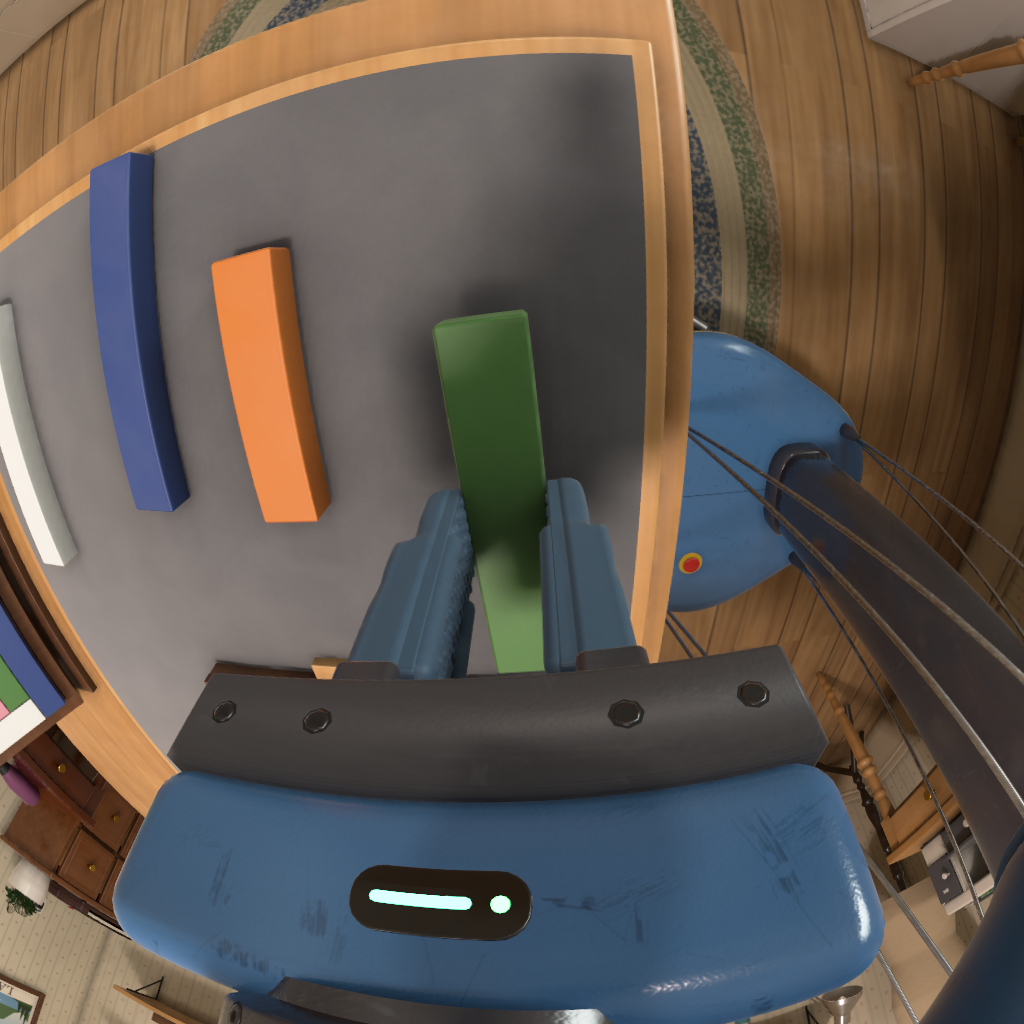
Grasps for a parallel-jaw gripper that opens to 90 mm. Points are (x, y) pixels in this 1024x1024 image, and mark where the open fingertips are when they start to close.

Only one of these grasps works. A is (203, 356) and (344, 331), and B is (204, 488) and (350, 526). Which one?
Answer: A

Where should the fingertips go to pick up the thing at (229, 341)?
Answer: [[226, 394], [332, 379]]

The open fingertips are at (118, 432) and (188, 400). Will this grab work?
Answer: Yes

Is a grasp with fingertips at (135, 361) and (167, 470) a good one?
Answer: No

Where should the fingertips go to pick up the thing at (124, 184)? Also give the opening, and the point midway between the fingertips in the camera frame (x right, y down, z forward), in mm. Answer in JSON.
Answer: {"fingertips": [[95, 368], [190, 323]], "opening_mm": 66, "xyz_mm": [-158, -70, 152]}

